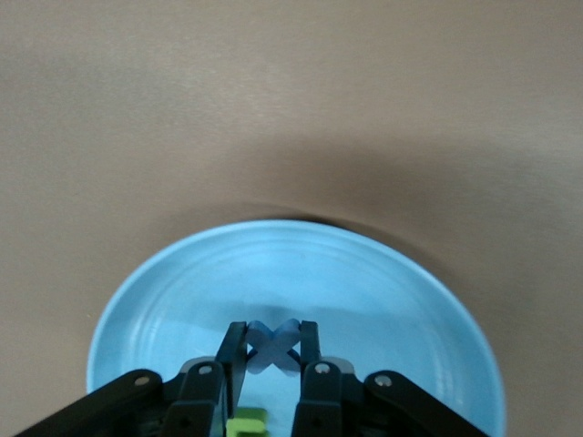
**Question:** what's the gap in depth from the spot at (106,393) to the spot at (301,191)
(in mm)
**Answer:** 65

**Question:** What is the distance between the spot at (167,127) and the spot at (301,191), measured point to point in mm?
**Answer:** 71

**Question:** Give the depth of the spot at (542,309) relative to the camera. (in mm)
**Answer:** 170

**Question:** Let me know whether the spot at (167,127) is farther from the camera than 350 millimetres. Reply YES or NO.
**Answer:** NO

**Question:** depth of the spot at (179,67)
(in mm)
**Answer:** 160

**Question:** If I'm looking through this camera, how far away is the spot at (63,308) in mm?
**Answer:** 196

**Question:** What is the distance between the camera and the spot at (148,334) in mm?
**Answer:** 184

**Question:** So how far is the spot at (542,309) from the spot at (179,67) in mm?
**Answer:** 207

